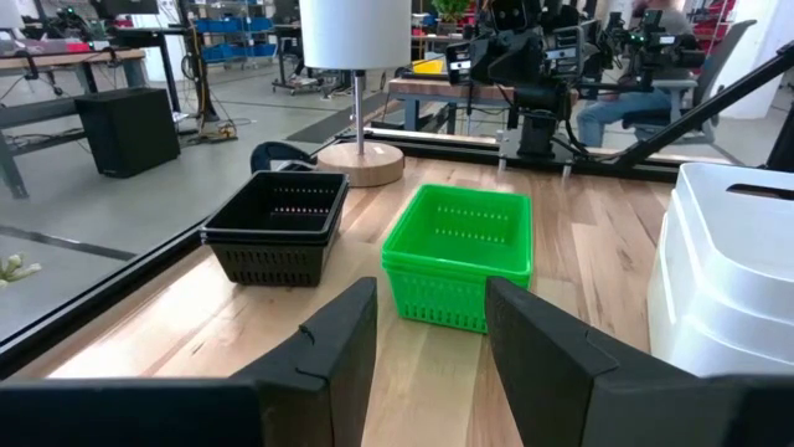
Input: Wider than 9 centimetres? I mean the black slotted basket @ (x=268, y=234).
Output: Yes
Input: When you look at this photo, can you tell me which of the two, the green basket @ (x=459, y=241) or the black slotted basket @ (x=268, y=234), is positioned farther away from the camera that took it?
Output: The green basket
